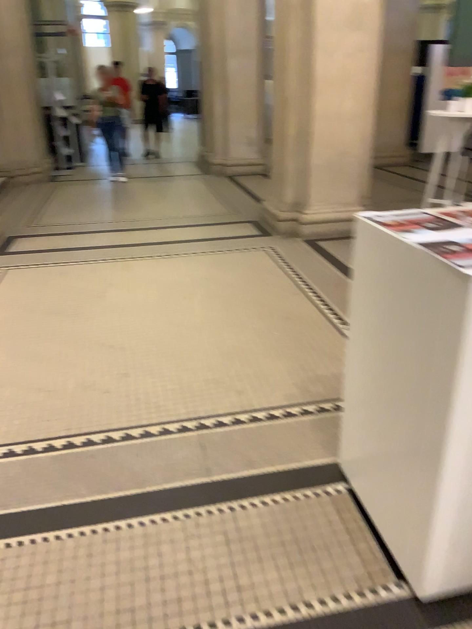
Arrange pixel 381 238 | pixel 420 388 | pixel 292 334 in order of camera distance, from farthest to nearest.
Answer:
pixel 292 334, pixel 381 238, pixel 420 388

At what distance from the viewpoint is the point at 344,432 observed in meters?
2.01

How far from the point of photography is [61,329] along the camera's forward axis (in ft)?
10.7

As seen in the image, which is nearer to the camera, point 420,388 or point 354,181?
point 420,388

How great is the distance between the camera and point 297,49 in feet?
15.9

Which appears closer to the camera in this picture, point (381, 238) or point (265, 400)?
point (381, 238)

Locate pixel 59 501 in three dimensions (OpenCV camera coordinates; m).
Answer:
(-0.64, 0.70, 1.90)

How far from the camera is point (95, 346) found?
10.00 feet

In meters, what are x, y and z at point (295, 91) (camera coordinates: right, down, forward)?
(0.57, -2.06, 4.97)

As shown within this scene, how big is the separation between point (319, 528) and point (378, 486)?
248 millimetres

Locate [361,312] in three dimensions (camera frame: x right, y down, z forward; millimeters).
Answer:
(417, 15, 1721)

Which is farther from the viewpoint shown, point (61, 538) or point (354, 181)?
point (354, 181)

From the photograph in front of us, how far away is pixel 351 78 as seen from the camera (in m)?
4.61

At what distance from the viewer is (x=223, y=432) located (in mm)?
2258

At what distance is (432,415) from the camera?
1342 millimetres

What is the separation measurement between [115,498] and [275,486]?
0.59 metres

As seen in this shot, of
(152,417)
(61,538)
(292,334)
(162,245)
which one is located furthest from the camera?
(162,245)

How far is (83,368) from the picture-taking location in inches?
111

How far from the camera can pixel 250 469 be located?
2037mm

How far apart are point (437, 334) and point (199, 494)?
109cm

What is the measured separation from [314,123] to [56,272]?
2.67 metres

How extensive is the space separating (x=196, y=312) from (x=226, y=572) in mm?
2046

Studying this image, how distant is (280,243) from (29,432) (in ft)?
10.5
